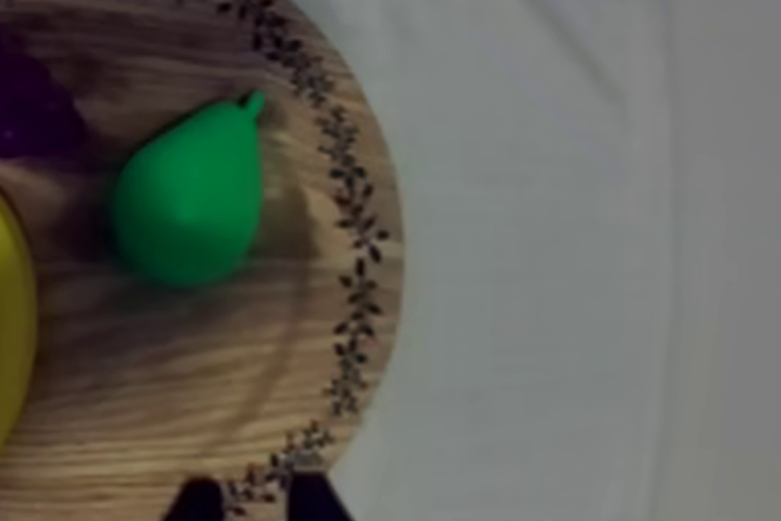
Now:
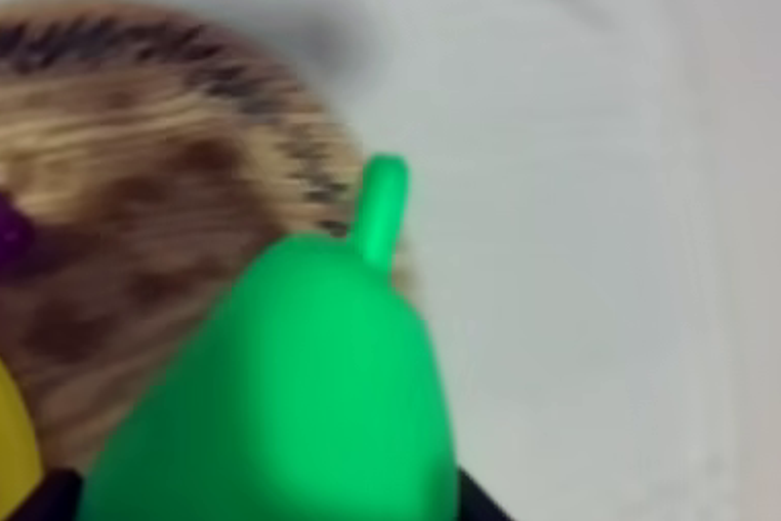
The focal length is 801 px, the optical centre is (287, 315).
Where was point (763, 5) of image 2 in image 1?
[757, 115]
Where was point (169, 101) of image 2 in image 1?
[234, 54]
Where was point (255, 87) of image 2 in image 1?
[310, 63]
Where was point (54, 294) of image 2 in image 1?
[85, 195]
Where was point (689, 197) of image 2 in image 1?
[650, 268]
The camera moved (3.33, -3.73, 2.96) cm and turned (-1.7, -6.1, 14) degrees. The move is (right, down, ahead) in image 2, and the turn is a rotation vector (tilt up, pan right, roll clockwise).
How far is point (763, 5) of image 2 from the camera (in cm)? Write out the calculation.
In image 1: (757, 115)
Lens distortion: too large to triangulate
Depth by eye ≈ 34.1 cm
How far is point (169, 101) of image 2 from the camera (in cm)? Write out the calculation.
In image 1: (234, 54)
Lens distortion: too large to triangulate
Depth by eye ≈ 33.2 cm
